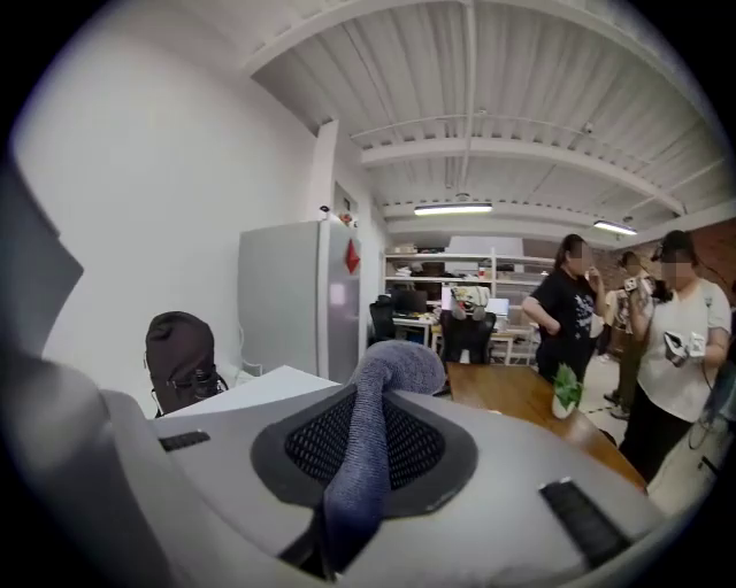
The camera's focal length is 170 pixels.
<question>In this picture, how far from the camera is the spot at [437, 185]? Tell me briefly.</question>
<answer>Somewhere near 2425 millimetres.</answer>
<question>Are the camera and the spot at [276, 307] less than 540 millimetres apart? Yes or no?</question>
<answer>No.</answer>
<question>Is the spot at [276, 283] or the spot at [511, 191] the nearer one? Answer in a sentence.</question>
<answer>The nearer one is the spot at [276, 283].</answer>
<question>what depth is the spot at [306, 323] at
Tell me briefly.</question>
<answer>About 701 millimetres.</answer>
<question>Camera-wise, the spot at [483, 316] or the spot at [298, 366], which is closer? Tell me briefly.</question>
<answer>the spot at [298, 366]</answer>
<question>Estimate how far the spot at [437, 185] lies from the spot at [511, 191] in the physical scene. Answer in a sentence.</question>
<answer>My estimate is 1292 millimetres.</answer>
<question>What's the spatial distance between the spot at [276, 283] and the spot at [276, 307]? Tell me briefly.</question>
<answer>About 109 millimetres.</answer>
